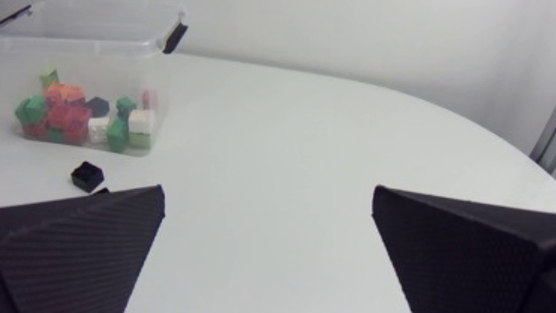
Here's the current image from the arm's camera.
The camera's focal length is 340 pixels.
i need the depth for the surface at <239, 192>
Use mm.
Roughly 434mm from the viewpoint.

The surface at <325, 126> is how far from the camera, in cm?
57.9cm, roughly.

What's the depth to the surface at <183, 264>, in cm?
33.9cm, roughly.

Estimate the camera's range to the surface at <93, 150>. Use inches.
It's about 17.6in away.

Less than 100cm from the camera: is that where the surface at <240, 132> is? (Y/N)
Y

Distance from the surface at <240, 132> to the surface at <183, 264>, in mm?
They're about 252mm apart.

